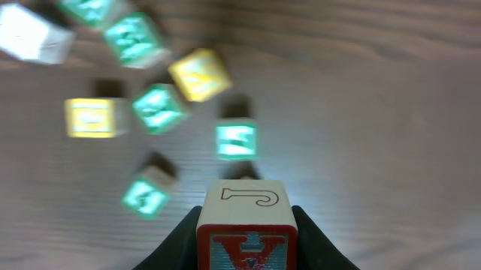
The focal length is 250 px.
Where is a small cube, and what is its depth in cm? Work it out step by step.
Location: (98, 120)
Edges: (96, 98), (96, 137)
Size in pixels = 137 - 98 = 39 px
Real size ~ 3.0 cm
Depth = focal length * real size / size in pixels = 250 * 3.0 / 39 = 19.2 cm
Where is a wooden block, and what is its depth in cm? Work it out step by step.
Location: (35, 40)
Edges: (18, 58), (41, 16)
Size in pixels = sqrt((41 - 18)**2 + (58 - 16)**2) = 48 px
Real size ~ 3.5 cm
Depth = focal length * real size / size in pixels = 250 * 3.5 / 48 = 18.2 cm
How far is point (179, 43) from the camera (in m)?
0.20
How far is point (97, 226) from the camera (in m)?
0.24
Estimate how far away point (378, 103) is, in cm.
21.6
